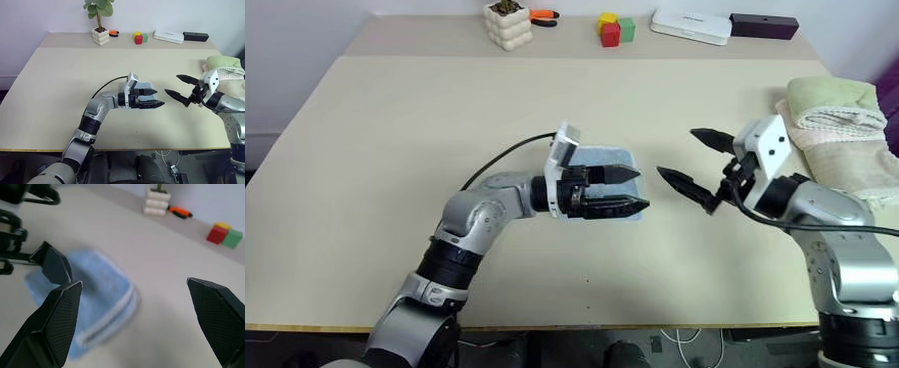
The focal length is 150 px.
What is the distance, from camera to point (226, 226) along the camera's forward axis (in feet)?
1.54

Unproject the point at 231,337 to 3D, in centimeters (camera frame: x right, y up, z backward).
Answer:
(4.5, -2.5, -6.2)

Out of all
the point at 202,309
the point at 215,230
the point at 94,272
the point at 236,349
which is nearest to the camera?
the point at 236,349

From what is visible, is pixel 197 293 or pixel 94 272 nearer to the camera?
pixel 197 293

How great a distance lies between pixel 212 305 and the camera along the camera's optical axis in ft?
0.25

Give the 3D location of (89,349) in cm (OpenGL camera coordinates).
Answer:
(-3.9, -9.0, -18.2)

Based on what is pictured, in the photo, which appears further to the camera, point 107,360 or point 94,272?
point 94,272

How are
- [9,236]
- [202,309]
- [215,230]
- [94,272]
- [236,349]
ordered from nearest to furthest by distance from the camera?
[236,349] < [202,309] < [9,236] < [94,272] < [215,230]

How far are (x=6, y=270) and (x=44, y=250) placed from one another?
0.147 ft

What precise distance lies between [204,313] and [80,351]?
0.501 ft

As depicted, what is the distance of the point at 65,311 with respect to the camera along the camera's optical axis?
0.07 meters

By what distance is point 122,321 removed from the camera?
0.22m

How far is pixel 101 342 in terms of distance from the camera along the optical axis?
0.19 metres

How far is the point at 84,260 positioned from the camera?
0.954ft

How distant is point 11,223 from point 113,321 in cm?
16.2

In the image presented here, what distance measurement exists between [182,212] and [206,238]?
0.19 m

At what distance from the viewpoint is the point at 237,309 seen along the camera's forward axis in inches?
2.43

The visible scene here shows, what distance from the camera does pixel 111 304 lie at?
21.5 cm

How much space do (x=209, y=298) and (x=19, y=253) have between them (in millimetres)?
188

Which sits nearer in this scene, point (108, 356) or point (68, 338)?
point (68, 338)

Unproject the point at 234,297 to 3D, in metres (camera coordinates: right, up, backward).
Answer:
(0.052, -0.010, -0.069)

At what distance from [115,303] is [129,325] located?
0.117ft

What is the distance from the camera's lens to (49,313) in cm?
6.2
